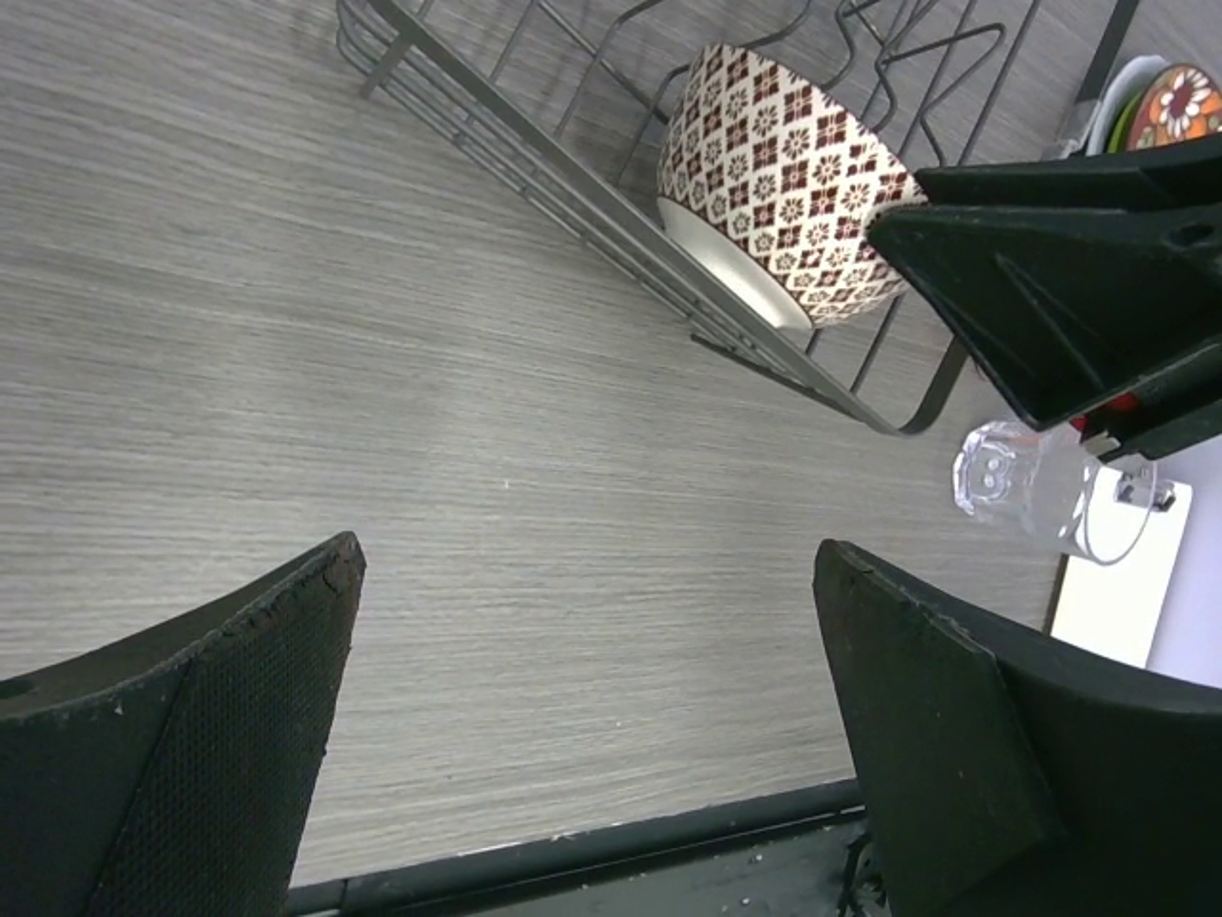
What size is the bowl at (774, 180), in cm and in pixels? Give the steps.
Physical span: about 9.8 cm
Edges: (678, 105), (896, 291)
Span in the image = sqrt((896 - 678)^2 + (291 - 105)^2) = 287 px
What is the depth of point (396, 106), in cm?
26.9
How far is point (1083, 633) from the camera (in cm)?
63.0
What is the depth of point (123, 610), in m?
0.251
